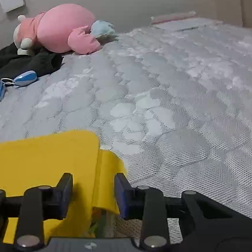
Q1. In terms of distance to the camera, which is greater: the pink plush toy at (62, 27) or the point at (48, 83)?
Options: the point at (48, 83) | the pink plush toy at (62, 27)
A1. the pink plush toy at (62, 27)

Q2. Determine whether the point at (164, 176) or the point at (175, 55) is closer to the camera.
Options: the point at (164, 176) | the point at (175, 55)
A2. the point at (164, 176)

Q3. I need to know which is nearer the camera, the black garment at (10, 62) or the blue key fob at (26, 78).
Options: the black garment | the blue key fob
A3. the blue key fob

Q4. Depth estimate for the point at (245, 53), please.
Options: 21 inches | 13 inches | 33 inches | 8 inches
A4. 21 inches

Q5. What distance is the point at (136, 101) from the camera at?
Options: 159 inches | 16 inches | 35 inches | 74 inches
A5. 16 inches

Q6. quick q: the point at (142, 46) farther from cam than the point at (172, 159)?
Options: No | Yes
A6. Yes

